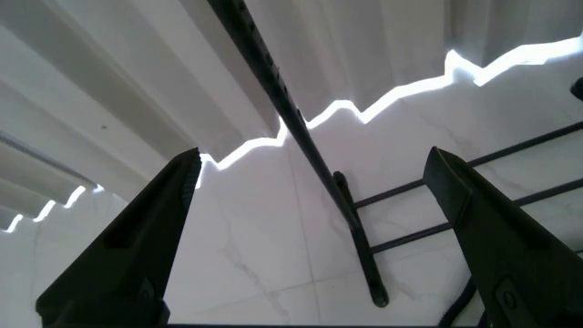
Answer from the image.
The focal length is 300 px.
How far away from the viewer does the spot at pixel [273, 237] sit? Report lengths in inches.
35.9 in.

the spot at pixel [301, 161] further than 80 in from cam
No.

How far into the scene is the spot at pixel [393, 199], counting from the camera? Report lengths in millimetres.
851 mm.

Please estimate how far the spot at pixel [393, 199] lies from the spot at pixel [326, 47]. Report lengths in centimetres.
49.0 cm.

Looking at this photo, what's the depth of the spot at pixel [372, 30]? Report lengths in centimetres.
83.8 cm.

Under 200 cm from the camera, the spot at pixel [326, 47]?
Yes.

